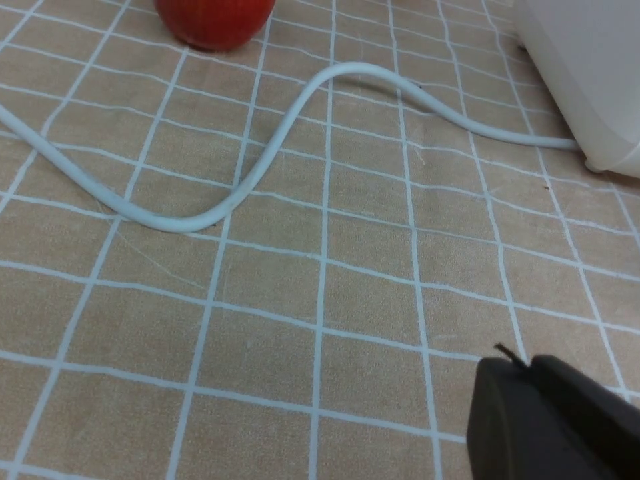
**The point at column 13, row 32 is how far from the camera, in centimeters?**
31.5 cm

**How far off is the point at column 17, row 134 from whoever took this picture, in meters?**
0.263 m

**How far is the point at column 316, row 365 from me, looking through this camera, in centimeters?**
23.4 cm

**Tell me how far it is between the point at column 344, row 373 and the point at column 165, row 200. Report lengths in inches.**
4.4 in

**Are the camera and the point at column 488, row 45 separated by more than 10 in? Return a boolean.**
True

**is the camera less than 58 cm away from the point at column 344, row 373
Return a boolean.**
True

